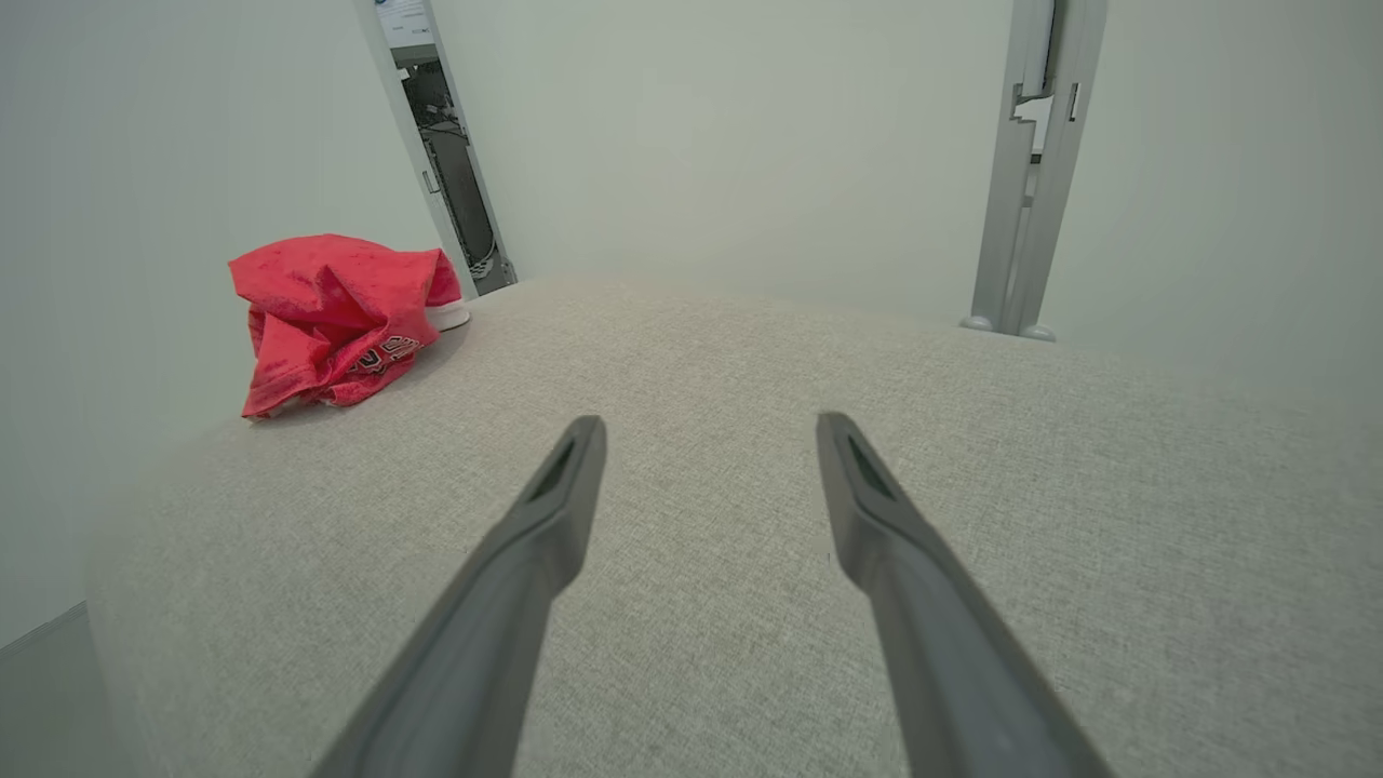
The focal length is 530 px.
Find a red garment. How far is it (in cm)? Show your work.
Position in the image: (343, 295)
Opposite edges: (341, 235), (356, 402)
Span in pixels = √((356 - 341)² + (402 - 235)²) = 168 px
Real span ≈ 13.6 cm
Depth = focal length · real span / span in pixels = 530 · 13.6 / 168 = 42.9 cm
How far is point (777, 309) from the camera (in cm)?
47.0
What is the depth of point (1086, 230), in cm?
56.6
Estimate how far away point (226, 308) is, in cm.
73.3
